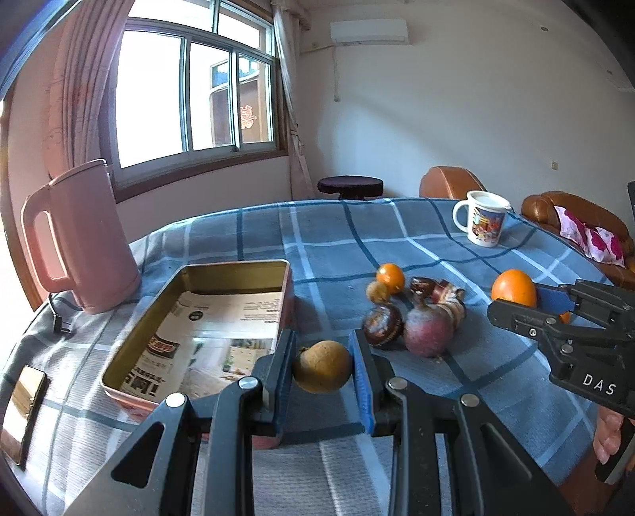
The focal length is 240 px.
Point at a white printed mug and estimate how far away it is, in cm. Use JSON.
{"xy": [485, 222], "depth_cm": 39.5}
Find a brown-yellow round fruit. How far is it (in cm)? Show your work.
Position in the image: (322, 366)
Edge pixels: (295, 381), (351, 355)
Size in the image = √((351 − 295)² + (381 − 355)²) = 62 px
True size ≈ 2.7 cm
Distance from the camera = focal length × true size ÷ size in the image = 240 × 2.7 ÷ 62 = 10.5 cm
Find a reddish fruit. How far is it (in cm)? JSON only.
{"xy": [428, 329], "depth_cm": 18.9}
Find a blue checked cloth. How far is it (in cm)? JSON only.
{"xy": [337, 237], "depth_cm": 43.1}
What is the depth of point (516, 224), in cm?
41.6
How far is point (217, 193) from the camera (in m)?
1.466
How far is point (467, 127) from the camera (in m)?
1.810
